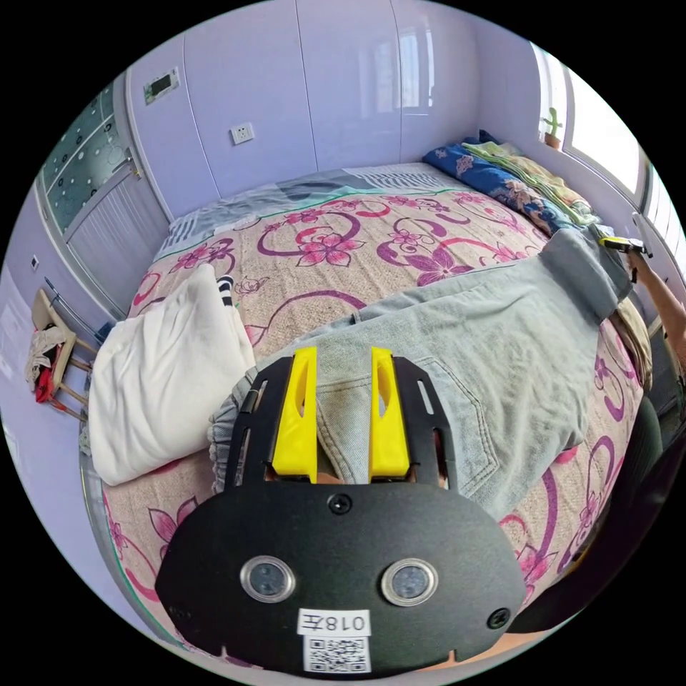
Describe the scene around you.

You are over a bed in a room with pale purple walls, with a pair of jeans spread across the floral cover and a folded white garment on the left. A person's arm reaches in from the right, by the end of a trouser leg, where there is another yellow and black tool. Folded bedding lies in the far right corner near a window, and a door and a chair are on the left.

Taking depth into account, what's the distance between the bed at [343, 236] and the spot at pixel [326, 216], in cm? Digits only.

16.8

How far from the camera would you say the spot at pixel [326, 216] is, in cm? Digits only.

57.0

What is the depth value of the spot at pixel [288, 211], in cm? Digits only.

64.3

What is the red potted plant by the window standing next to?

The plant is green, not red; it's beside the window.

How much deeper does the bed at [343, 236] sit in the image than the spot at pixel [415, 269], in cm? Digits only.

8.2

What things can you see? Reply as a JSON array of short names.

["bed", "patterned bed cover", "jeans", "folded white garment", "gripper with yellow fingers", "folded bedding", "wall socket", "door", "chair", "window", "potted plant", "person's arm"]

